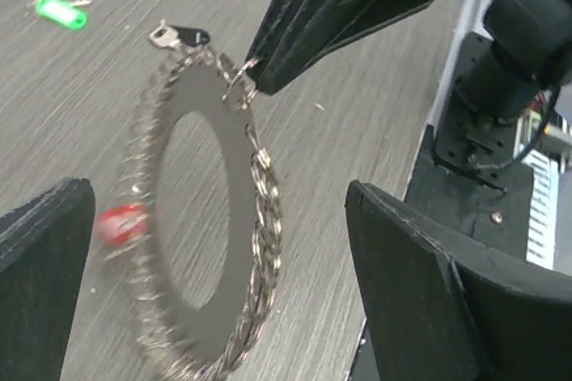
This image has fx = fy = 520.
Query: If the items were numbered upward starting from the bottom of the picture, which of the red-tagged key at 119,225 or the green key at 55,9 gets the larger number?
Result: The green key.
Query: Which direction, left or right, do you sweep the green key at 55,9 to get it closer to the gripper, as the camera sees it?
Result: Right.
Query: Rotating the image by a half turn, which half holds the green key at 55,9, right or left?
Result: Right.
